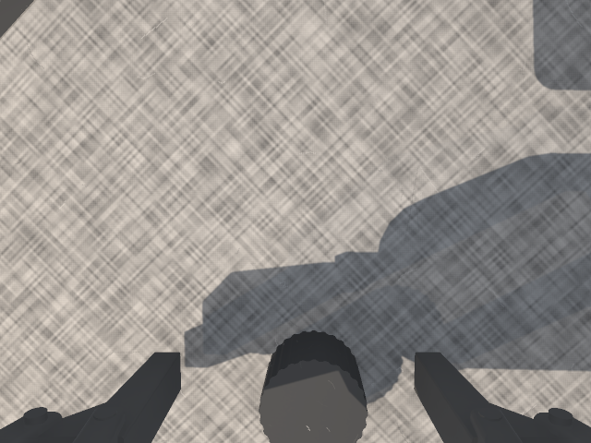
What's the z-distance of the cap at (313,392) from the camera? about 12.1 centimetres
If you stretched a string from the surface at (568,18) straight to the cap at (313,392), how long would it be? about 13.4 centimetres
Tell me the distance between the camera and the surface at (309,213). about 14.0 centimetres
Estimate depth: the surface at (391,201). about 13.8 centimetres
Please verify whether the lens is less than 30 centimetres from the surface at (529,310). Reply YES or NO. YES
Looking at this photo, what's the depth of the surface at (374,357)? about 14.3 centimetres
